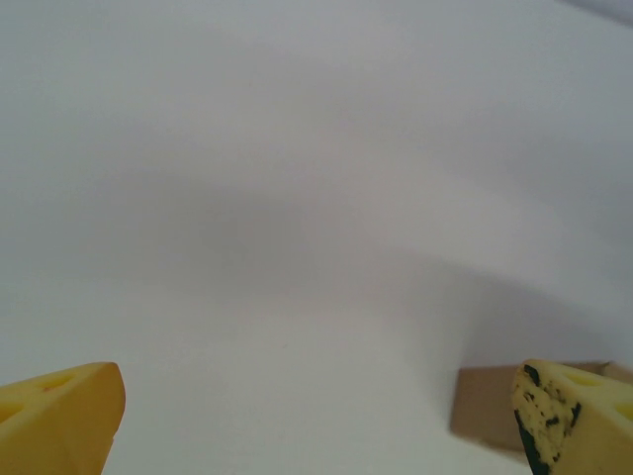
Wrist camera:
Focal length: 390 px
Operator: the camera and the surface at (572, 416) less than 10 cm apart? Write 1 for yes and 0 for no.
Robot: 1
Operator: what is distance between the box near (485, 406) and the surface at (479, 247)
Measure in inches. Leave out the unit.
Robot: 4.3
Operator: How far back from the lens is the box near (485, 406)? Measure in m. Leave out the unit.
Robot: 0.246
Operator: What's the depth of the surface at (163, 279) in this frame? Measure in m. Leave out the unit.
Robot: 0.224
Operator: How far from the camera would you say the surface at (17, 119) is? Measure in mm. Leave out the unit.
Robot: 234
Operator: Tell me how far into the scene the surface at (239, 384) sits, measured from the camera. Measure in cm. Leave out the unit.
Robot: 21.5
